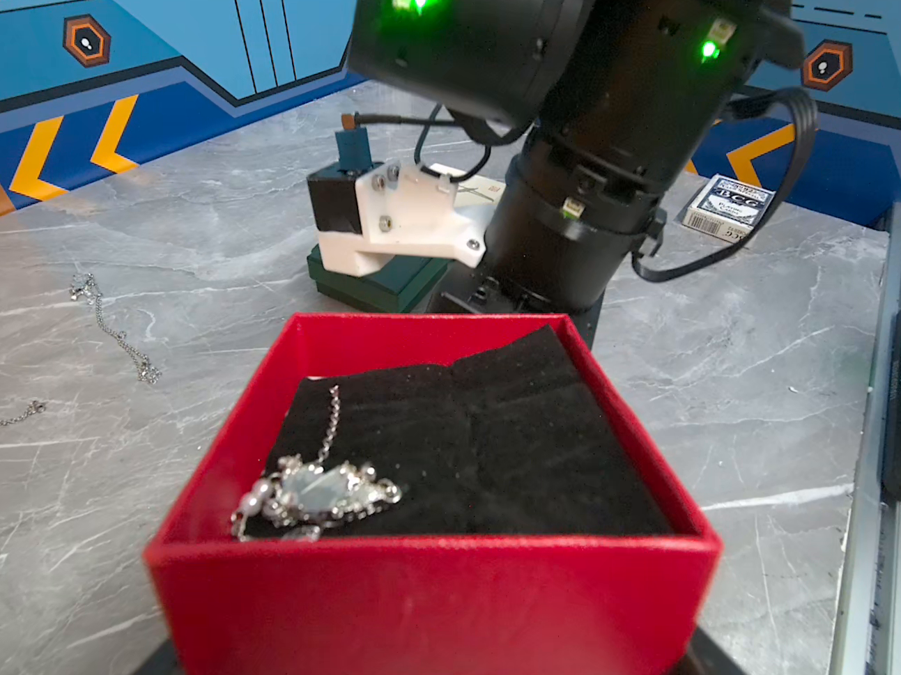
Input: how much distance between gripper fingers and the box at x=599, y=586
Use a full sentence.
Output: The straight-line distance between the gripper tips and the box at x=599, y=586 is 4 cm.
